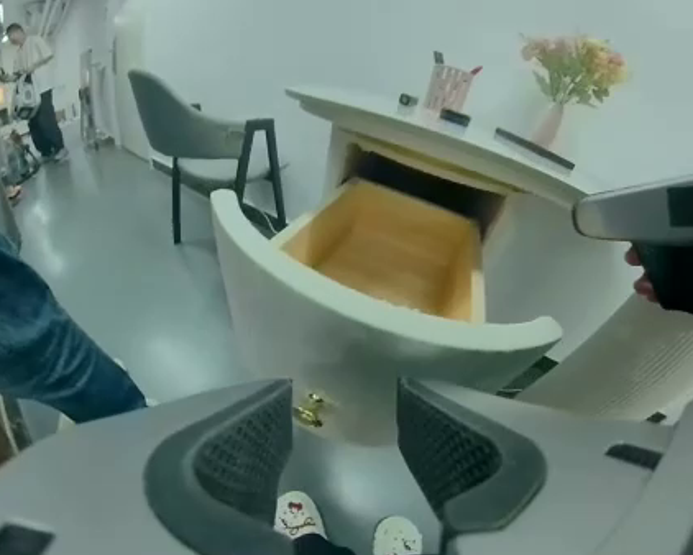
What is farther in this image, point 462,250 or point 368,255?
point 368,255

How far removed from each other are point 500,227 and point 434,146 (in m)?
0.213

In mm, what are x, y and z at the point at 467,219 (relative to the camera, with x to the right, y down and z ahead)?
(192, -91, 363)

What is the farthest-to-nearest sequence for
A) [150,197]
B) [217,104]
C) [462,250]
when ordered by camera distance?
[150,197] → [217,104] → [462,250]

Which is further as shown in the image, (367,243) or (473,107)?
(473,107)

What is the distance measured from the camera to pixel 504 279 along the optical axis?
83.8 centimetres

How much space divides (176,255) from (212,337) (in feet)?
1.826

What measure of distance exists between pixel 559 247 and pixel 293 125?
44.10 inches

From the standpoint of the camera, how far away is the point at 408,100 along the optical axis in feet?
1.298

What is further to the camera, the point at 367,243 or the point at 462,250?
the point at 367,243

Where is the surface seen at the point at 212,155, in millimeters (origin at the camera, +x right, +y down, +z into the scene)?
(-424, -380, 673)

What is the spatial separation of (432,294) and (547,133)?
1.675 ft

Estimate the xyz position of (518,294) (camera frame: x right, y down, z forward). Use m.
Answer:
(0.654, 0.075, 0.838)

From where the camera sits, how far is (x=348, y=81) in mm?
720

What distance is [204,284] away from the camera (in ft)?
3.423

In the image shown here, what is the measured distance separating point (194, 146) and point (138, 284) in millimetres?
736

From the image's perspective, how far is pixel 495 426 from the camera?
6.4 cm

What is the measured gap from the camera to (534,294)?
2.635ft

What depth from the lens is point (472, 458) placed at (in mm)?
67

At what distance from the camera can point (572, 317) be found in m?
0.759

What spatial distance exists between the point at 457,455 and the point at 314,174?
1089 millimetres

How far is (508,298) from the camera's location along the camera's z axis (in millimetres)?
868

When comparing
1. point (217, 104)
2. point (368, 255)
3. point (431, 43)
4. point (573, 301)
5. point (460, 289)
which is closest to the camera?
point (460, 289)
